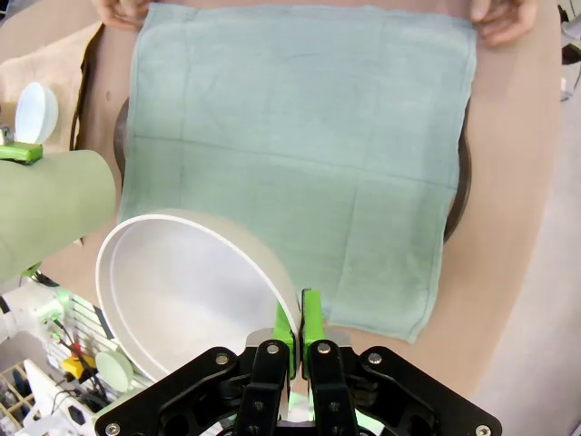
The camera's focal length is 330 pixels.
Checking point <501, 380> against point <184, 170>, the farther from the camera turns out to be point <501, 380>.
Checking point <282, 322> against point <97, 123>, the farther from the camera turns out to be point <97, 123>.
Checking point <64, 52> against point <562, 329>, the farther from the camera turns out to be point <562, 329>.
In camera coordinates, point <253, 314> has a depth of one hundred sixty-six millimetres.
